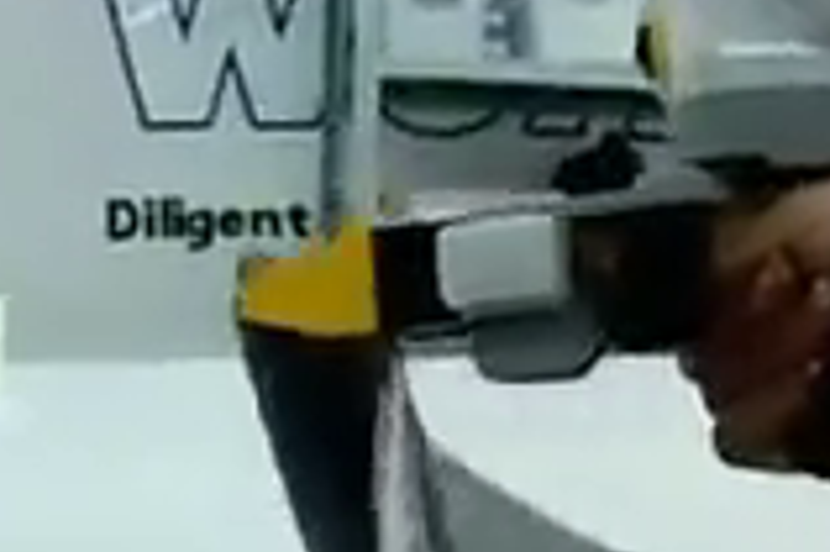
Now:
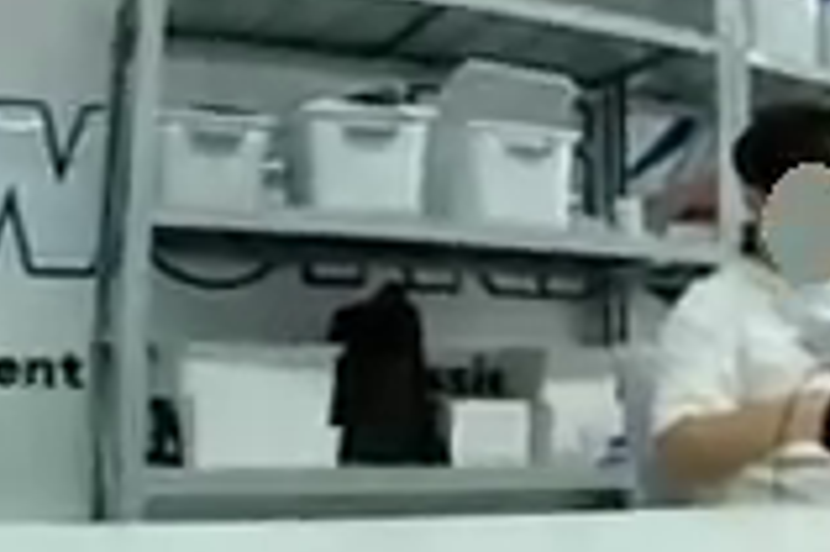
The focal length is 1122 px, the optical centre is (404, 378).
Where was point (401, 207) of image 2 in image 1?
[621, 58]
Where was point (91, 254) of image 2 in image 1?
[316, 108]
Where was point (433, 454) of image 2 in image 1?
hidden
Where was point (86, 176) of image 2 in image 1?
[307, 31]
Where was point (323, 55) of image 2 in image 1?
out of view
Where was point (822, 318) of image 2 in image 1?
out of view
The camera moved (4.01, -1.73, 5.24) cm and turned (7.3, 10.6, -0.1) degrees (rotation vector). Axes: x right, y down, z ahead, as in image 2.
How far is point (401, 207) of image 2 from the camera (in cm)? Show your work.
In image 1: (621, 58)
Lens distortion: too large to triangulate
Depth by eye ≈ 251.1 cm
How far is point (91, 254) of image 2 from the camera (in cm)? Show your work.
In image 1: (316, 108)
Lens distortion: too large to triangulate
Depth by eye ≈ 287.4 cm
